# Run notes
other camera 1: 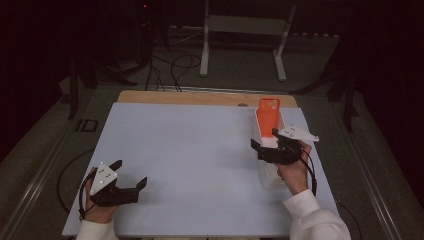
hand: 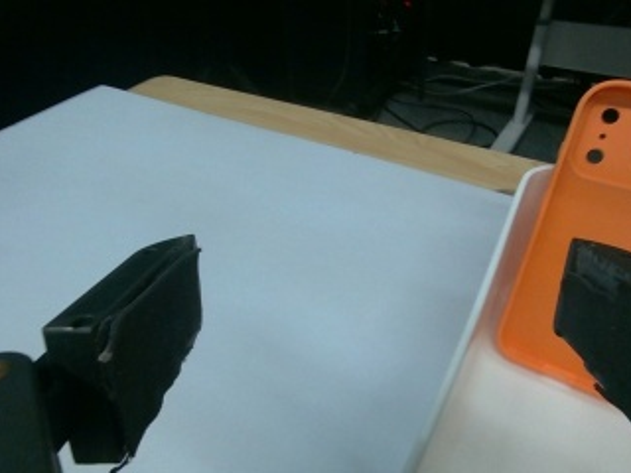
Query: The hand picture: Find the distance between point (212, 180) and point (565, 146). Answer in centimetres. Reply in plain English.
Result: Approximately 29.6cm.
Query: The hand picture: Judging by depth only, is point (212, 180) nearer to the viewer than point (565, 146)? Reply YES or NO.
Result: NO
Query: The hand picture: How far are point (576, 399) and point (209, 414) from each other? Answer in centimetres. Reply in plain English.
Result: 19.8cm or so.
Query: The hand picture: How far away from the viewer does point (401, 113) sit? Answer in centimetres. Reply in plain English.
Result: Maybe 179.2cm.
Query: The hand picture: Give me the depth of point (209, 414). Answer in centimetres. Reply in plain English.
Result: Depth: 23.7cm.
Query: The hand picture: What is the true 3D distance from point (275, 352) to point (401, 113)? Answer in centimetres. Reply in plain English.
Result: About 168.4cm apart.
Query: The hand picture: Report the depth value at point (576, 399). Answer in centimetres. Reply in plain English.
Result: Maybe 22.0cm.
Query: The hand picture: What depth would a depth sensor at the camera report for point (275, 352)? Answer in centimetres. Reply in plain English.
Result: It's about 26.3cm away.
